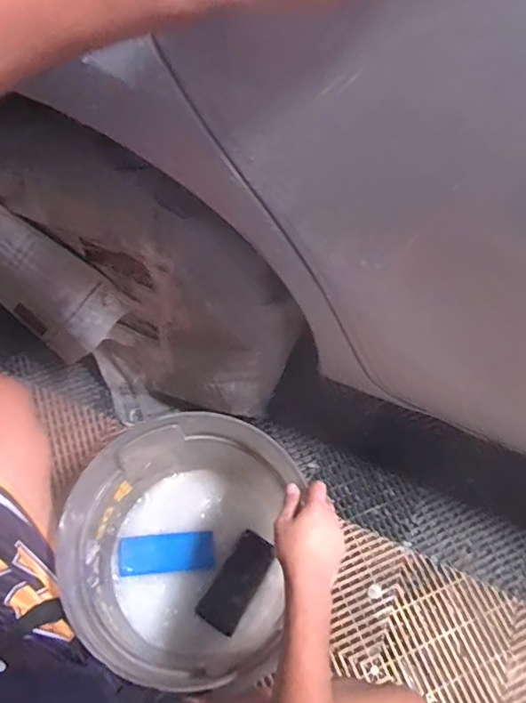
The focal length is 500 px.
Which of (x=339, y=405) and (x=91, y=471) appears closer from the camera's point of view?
(x=91, y=471)

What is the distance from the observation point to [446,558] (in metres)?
0.870

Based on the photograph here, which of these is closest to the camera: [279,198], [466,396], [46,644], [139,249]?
[279,198]

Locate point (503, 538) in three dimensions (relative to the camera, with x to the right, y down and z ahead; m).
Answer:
(0.427, 0.332, 0.889)

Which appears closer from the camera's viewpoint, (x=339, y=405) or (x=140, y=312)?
(x=140, y=312)

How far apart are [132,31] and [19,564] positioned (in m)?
0.540

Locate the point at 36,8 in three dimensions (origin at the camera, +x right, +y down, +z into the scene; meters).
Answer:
(-0.100, -0.151, 0.221)

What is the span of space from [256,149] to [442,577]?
76.8cm

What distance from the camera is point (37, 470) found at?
66.4 cm

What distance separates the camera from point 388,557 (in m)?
0.864

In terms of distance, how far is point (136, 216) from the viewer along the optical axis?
576mm

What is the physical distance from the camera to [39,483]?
0.660 meters

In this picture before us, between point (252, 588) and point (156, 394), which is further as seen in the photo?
point (156, 394)

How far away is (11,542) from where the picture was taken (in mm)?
564

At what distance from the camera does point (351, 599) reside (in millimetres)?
826

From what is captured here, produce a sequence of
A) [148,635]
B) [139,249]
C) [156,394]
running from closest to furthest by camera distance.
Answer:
[139,249]
[148,635]
[156,394]

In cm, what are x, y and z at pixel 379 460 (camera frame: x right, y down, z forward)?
(22.4, 20.9, 96.2)

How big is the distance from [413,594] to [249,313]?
1.816 ft

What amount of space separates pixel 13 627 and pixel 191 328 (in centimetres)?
41.4

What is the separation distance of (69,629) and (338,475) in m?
0.526

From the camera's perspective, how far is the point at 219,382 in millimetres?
802

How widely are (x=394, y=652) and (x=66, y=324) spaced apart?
721 mm

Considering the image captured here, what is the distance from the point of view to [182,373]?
85.5 centimetres
